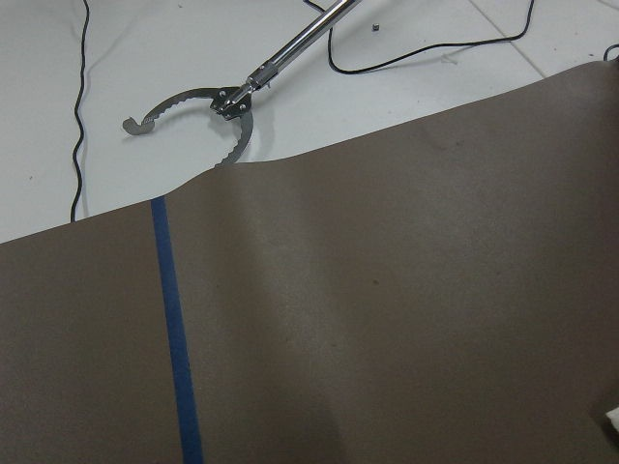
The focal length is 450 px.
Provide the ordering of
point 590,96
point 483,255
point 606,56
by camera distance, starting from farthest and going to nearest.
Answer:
1. point 606,56
2. point 590,96
3. point 483,255

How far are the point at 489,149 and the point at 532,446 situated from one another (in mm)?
191

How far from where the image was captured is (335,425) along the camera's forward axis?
0.227 m

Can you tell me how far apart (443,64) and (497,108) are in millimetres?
221

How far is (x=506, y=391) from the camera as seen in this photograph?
22.7cm

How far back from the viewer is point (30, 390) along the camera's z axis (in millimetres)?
255

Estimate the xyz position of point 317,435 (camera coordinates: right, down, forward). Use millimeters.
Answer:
(4, 101, 226)

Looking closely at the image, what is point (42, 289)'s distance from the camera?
11.45 inches

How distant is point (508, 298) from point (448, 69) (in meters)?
0.356

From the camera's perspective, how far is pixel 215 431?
0.232 m

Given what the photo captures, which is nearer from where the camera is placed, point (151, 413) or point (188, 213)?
point (151, 413)

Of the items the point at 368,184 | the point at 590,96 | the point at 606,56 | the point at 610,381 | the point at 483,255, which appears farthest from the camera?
the point at 606,56

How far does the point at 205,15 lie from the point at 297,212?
1.543ft

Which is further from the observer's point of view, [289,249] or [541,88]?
[541,88]

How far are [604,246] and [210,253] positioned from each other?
24.0 cm

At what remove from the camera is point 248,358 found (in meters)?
0.251

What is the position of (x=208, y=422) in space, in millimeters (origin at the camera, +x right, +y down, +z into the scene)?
(-53, 98, 235)

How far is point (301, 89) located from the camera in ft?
1.738

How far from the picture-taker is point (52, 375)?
0.258m

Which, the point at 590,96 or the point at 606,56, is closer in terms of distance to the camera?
the point at 590,96

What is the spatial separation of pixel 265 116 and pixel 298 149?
0.067 m

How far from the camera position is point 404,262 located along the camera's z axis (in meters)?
0.273

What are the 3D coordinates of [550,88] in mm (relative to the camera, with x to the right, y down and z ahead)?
(182, -111, 340)
